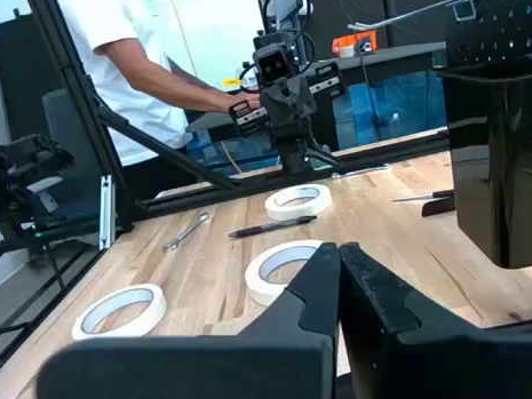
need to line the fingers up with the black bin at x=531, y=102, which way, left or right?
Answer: right
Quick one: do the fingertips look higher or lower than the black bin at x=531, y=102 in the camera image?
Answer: lower
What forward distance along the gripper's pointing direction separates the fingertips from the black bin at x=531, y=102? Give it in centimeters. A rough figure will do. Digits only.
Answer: 12
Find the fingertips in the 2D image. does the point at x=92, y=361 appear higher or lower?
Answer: lower
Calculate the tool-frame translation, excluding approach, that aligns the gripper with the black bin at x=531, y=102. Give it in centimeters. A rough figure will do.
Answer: 12 to the right, 3 up
